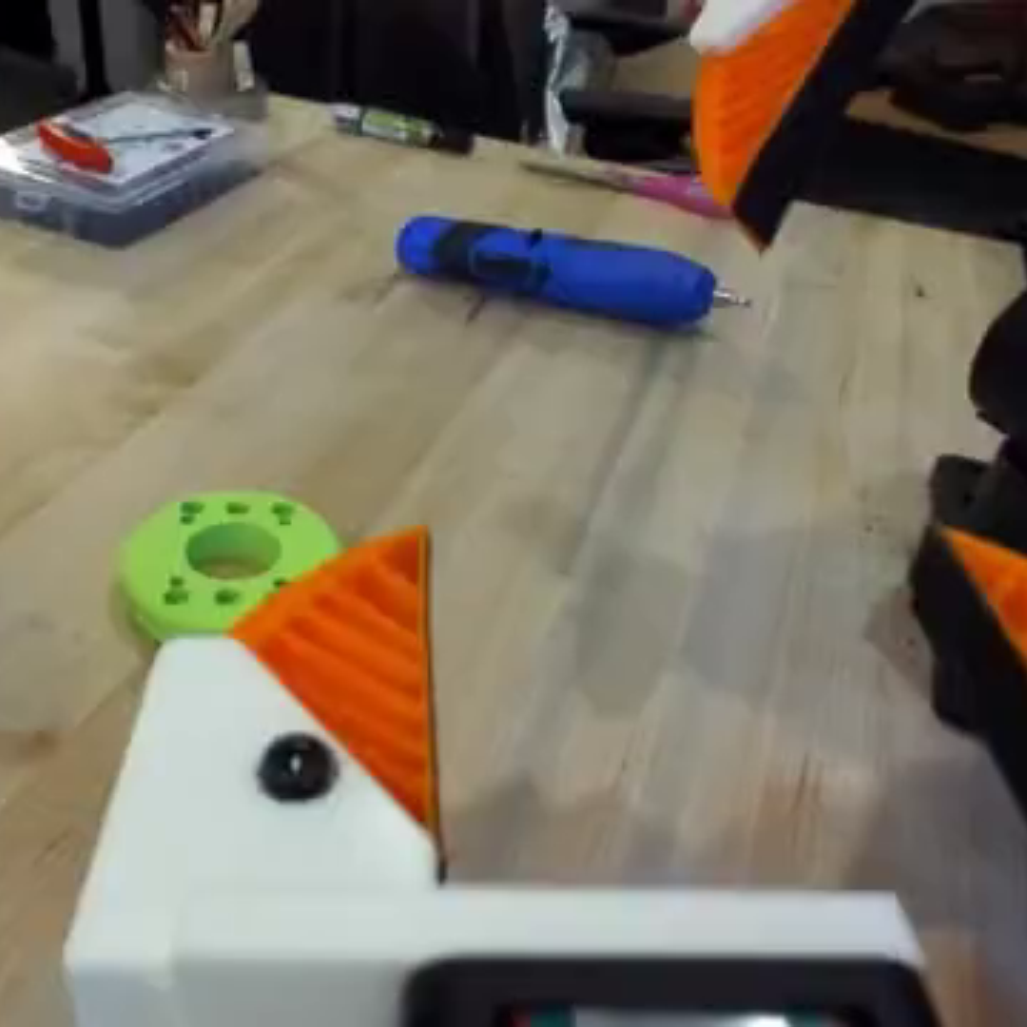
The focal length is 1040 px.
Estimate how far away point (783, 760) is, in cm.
38.3
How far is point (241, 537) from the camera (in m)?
0.438
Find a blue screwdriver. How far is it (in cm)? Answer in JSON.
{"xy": [554, 263], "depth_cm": 65.4}
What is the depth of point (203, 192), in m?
0.763
